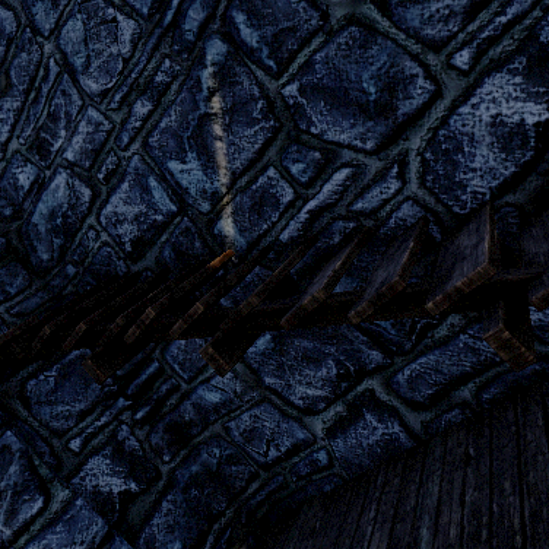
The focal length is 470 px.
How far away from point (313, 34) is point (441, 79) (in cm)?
84

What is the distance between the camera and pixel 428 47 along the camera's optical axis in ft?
8.45

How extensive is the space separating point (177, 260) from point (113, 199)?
2.61 feet

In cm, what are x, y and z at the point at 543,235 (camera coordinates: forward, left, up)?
(237, -135, 21)

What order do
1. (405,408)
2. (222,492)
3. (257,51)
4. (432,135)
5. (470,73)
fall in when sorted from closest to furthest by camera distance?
1. (470,73)
2. (432,135)
3. (257,51)
4. (405,408)
5. (222,492)

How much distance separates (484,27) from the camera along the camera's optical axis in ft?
7.97

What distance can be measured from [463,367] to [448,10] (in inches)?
89.5

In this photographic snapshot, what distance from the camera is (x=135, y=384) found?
4674 mm

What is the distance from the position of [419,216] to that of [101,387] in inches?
131

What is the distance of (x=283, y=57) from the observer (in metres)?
2.92

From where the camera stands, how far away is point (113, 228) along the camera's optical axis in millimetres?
4151

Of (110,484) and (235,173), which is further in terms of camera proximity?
(110,484)

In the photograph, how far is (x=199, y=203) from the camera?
3664 millimetres

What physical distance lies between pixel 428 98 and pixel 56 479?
375 centimetres

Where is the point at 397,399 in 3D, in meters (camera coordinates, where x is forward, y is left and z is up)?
(3.65, -0.91, -0.89)

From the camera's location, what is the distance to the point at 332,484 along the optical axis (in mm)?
4263

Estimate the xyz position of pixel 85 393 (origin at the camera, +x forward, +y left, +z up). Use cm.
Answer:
(445, 175, -106)

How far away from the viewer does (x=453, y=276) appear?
2.17m

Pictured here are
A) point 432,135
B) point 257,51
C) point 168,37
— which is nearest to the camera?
point 432,135

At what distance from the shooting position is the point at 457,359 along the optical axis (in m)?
3.32

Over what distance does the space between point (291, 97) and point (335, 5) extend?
0.62m

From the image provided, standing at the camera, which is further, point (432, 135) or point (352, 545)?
point (352, 545)
